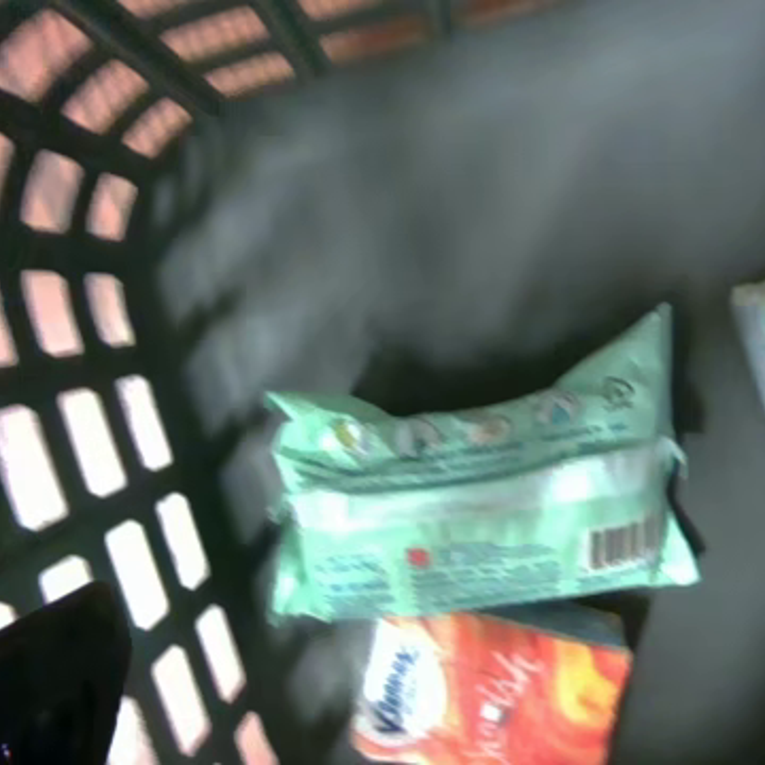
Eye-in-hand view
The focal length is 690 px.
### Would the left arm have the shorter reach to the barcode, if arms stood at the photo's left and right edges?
no

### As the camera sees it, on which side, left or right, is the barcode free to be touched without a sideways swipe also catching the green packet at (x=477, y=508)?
right

